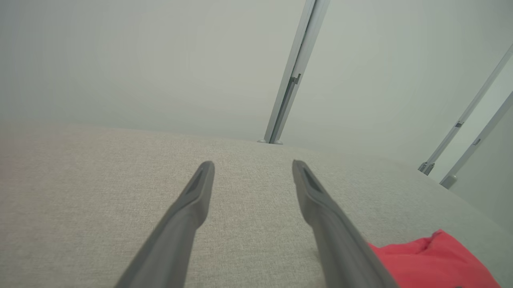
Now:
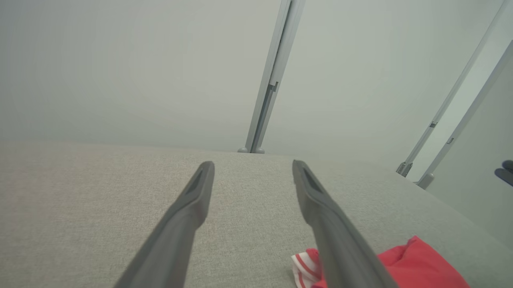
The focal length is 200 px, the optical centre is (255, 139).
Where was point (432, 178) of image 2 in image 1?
[455, 180]
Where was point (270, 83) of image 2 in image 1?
[292, 75]
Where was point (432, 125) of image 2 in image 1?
[458, 124]
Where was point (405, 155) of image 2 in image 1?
[428, 155]
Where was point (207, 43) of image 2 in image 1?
[233, 34]
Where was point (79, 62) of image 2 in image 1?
[111, 50]
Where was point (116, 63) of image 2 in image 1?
[146, 52]
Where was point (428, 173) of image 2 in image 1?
[451, 174]
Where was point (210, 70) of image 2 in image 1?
[234, 61]
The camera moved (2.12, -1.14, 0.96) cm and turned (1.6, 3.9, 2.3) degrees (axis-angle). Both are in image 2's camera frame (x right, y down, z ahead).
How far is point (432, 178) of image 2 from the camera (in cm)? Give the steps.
In image 1: (455, 180)
Lens distortion: too large to triangulate
Depth ~ 103.5 cm
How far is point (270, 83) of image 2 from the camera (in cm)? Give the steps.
In image 1: (292, 75)
Lens distortion: small
Without the rotation = (292, 75) rotated by (-1.6, -3.9, -2.3) degrees = (275, 81)
Parallax in x = 275 - 270 = 5 px, too small to triangulate
Depth ~ 70.4 cm
